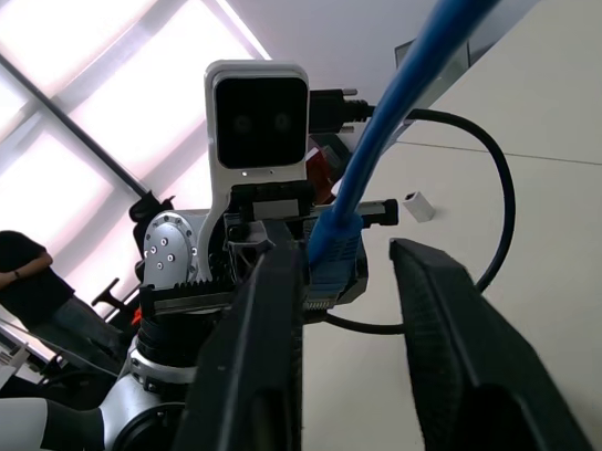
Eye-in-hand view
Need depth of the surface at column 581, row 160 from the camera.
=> 387 millimeters
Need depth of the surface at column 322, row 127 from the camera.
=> 214 millimeters
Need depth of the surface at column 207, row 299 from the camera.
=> 193 millimeters
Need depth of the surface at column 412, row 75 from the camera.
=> 67 millimeters
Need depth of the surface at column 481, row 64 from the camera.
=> 721 millimeters
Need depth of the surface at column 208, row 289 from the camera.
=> 194 millimeters
